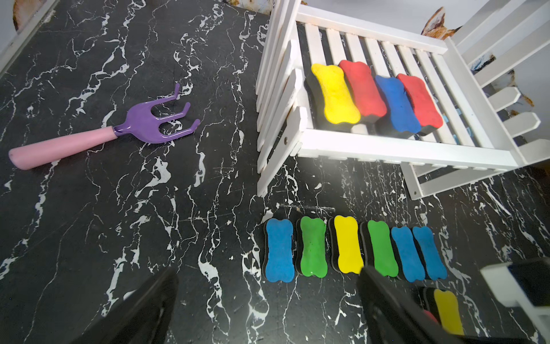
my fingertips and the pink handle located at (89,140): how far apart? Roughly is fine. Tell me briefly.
The fingertips are 29 cm from the pink handle located at (89,140).
